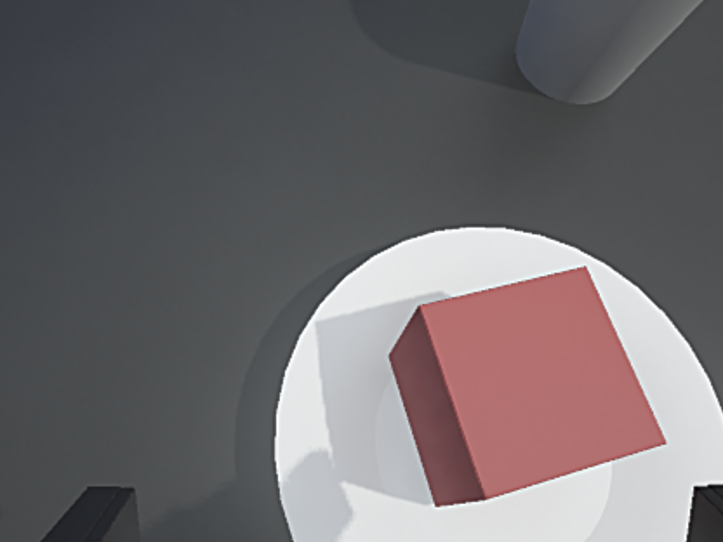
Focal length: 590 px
<question>I want to know how far the plate seen at 513,541 is from the camera. Use mm. Digits only.</question>
<answer>181</answer>
<question>What's the depth of the cube seen at 518,388 in this frame (mm)? Digits only.</question>
<answer>147</answer>
<question>The surface at 372,301 and the surface at 711,242: which of them is farther from the lens?</question>
<answer>surface at 711,242</answer>
<question>Looking at this photo, what's the depth of the surface at 278,424 (mm)? Digits only.</question>
<answer>172</answer>
<question>From where the camera stands, is the surface at 576,337 or the cup seen at 609,16 closer?</question>
<answer>surface at 576,337</answer>
<question>what is distance of the surface at 188,433 to the camera
Use mm. Digits only.</question>
<answer>186</answer>
<question>Camera distance of the surface at 713,410 (mm)? Digits only.</question>
<answer>190</answer>
<question>what depth is the surface at 185,383 at
Use mm. Digits only.</question>
<answer>192</answer>
